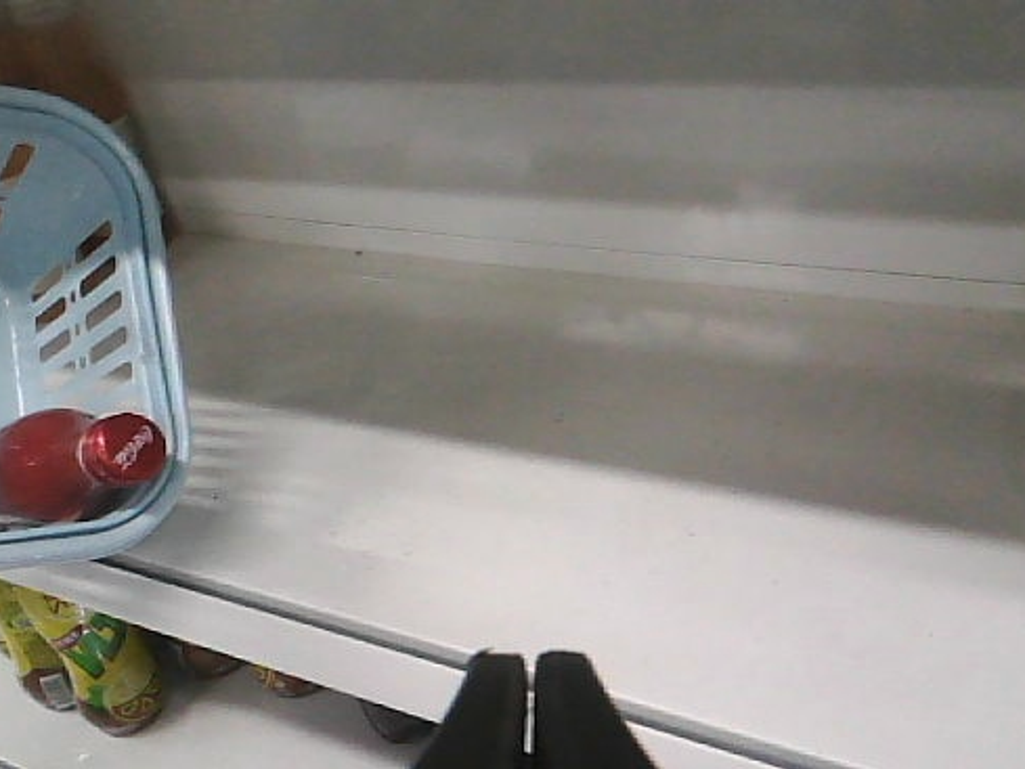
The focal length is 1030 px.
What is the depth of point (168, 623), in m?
0.515
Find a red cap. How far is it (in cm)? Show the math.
Location: (122, 451)
Edges: (123, 413), (123, 485)
Size in pixels = 485 - 413 = 72 px
Real size ≈ 3.0 cm
Distance = focal length × real size / size in pixels = 1030 × 3.0 / 72 = 42.9 cm
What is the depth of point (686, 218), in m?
0.659
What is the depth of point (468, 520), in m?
0.501
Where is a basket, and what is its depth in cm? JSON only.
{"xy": [15, 298], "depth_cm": 57.0}
